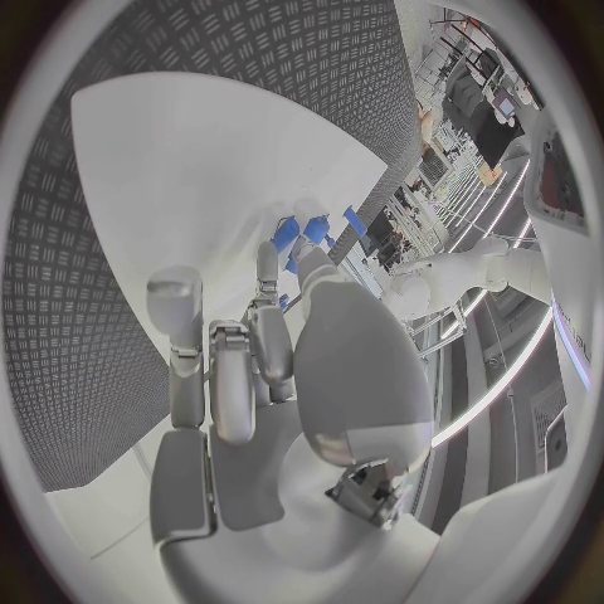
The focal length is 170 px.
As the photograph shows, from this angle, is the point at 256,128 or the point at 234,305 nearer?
the point at 256,128

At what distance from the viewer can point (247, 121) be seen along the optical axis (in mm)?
62

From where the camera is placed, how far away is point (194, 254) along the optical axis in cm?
9.6

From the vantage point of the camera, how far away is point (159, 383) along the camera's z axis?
7.50 inches

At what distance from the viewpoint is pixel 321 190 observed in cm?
16.0

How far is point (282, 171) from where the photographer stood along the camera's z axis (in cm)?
10.4

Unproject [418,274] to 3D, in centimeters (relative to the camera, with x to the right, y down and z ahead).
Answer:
(25.9, -4.7, 30.4)

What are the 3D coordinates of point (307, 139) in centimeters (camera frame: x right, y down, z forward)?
(0.8, -9.1, 9.7)

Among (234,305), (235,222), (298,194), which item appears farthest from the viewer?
(234,305)

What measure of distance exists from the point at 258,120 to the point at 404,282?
0.34 meters

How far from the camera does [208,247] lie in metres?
0.10

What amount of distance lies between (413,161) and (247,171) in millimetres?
556

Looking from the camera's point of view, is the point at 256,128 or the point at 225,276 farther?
the point at 225,276

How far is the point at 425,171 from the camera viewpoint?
164.0 cm

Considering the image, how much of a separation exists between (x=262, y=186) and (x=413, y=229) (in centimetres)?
145.2

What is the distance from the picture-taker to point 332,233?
0.965 feet

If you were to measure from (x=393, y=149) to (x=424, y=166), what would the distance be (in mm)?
2451

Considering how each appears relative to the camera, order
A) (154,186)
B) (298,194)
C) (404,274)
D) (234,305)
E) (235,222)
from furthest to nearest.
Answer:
1. (404,274)
2. (234,305)
3. (298,194)
4. (235,222)
5. (154,186)

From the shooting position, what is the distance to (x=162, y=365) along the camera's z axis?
0.17m

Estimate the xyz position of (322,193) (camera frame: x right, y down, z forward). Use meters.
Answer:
(0.028, -0.093, 0.166)

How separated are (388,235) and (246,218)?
5.770 ft

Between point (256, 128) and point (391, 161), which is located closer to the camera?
point (256, 128)

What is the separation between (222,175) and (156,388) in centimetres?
26.0
